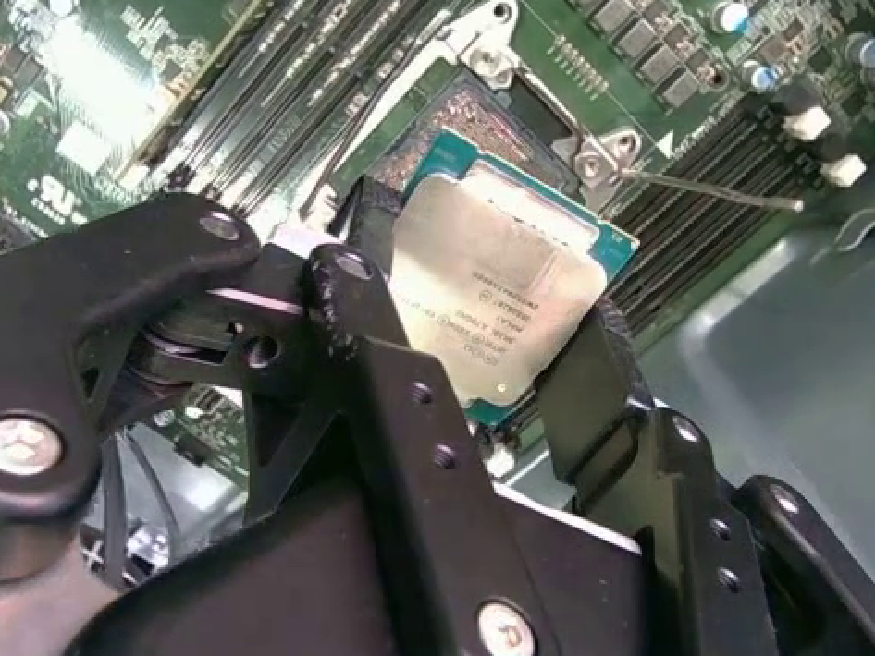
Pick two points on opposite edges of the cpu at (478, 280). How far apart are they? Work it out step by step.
Actual span ≈ 4.3 cm
Edge pixels: (396, 229), (570, 338)
Span in the image = sqrt((570 - 396)^2 + (338 - 229)^2) = 205 px
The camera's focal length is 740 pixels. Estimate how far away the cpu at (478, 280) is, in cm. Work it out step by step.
Distance from the camera = focal length * actual span / span in the image = 740 * 4.3 / 205 = 15.5 cm
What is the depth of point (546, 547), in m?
0.086
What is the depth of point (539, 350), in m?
0.153
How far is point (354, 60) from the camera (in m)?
0.217
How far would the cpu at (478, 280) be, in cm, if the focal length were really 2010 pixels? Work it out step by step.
Distance from the camera = focal length * actual span / span in the image = 2010 * 4.3 / 205 = 42.2 cm
